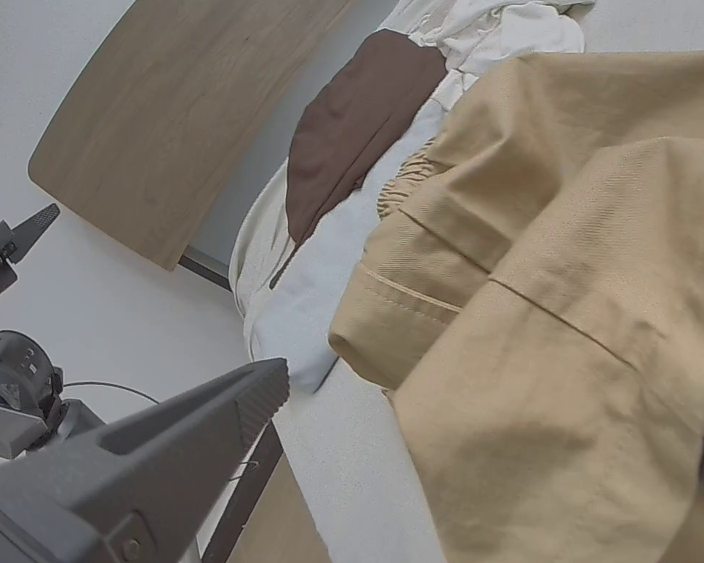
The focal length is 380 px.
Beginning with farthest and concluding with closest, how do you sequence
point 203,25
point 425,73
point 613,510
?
point 203,25, point 425,73, point 613,510

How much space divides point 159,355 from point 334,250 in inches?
31.11

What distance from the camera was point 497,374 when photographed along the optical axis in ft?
0.295

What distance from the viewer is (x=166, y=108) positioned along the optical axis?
2.421ft

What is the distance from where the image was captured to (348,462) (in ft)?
0.937

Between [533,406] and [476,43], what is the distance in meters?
0.328

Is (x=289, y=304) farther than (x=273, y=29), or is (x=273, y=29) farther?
(x=273, y=29)

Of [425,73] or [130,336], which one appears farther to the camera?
[130,336]

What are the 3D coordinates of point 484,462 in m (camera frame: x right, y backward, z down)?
(0.030, -0.089, 0.046)

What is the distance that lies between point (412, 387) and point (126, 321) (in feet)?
3.293

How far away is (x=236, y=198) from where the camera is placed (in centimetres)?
89.5

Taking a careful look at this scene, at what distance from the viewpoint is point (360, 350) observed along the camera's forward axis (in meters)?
0.161

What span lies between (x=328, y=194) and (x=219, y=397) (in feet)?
1.163

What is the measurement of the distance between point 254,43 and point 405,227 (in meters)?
0.802

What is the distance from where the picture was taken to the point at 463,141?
0.163m

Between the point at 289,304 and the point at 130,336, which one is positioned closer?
the point at 289,304

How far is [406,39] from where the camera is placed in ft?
1.439

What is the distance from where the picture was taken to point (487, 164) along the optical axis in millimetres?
138

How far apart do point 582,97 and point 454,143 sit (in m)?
0.068

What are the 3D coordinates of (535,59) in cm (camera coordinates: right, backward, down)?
(9.0, -15.2, -11.0)

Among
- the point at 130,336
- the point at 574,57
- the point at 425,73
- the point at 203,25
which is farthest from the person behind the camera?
the point at 130,336

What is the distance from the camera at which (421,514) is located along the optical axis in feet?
0.693

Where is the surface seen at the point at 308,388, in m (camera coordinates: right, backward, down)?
(-0.041, -0.357, 0.096)
